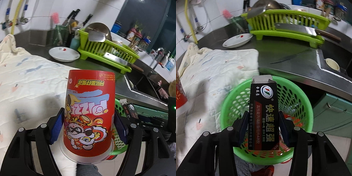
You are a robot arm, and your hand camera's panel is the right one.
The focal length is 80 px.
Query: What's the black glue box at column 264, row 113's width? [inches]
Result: roughly 1.6 inches
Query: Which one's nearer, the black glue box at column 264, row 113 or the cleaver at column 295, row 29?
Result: The black glue box, by the look of it.
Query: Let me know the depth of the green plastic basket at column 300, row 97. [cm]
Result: Close to 23.1 centimeters.
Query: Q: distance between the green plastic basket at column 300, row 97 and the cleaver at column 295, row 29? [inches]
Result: It comes to 11.5 inches.
